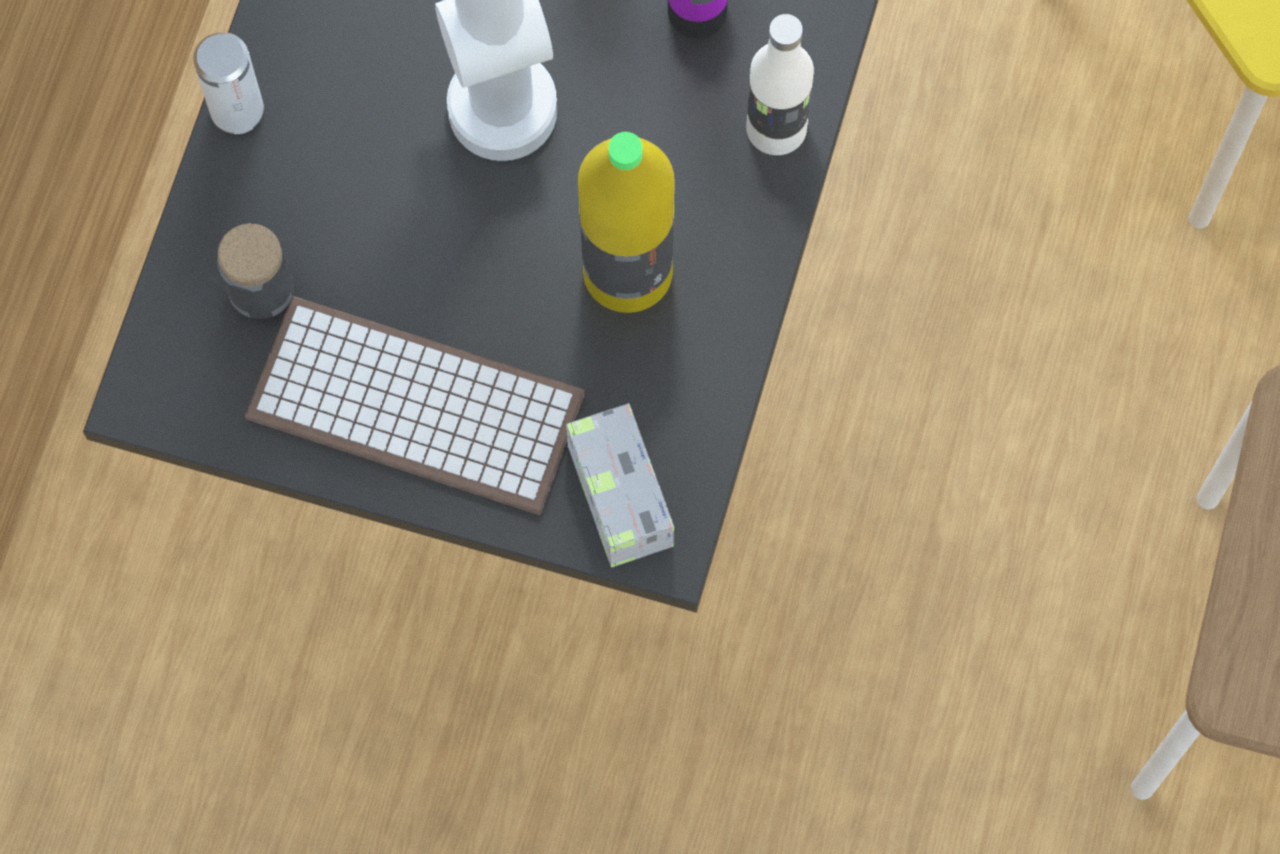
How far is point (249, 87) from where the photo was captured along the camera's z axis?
3.081 metres

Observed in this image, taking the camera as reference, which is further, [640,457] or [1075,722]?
[1075,722]

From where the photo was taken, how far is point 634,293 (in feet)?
10.021

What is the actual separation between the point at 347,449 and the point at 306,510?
37.18 inches

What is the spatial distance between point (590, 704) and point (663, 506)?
3.203 feet

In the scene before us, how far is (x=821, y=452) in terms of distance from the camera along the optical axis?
400.3 centimetres

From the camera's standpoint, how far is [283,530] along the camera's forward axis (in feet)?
13.038

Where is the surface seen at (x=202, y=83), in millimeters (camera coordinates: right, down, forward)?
(-421, -330, 3061)

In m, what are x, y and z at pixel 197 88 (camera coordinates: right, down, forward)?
(-0.578, -0.442, 4.155)

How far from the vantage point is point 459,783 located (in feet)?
12.718

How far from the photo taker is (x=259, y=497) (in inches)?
156.97

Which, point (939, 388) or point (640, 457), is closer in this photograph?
point (640, 457)

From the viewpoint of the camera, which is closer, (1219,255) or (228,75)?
(228,75)

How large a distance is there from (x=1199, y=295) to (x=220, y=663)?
1.322m

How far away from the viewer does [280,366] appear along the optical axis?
3.071m

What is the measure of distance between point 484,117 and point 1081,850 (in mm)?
1295

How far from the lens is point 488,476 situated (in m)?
3.037
